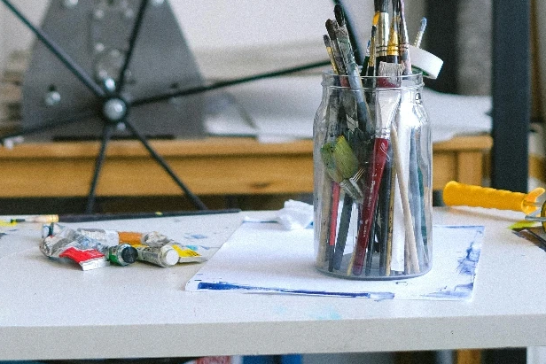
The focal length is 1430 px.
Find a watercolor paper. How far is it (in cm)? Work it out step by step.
Position in the image: (300, 274)
Endpoints: (204, 267), (475, 269)
Apparent size = sqrt((475 - 204)**2 + (269 - 267)**2) = 271 px
Real size ~ 26.4 cm
Depth = focal length * real size / apparent size = 1430 * 26.4 / 271 = 139.3 cm
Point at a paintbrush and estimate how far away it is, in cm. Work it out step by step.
Position in the image: (376, 170)
Endpoints: (356, 273), (390, 90)
Apparent size = sqrt((390 - 356)**2 + (273 - 90)**2) = 186 px
Real size ~ 17.3 cm
Depth = focal length * real size / apparent size = 1430 * 17.3 / 186 = 133.0 cm
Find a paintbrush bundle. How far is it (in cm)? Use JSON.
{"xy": [372, 151], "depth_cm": 132.7}
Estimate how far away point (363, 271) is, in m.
1.339
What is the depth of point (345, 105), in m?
1.349
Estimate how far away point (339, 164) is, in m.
1.340
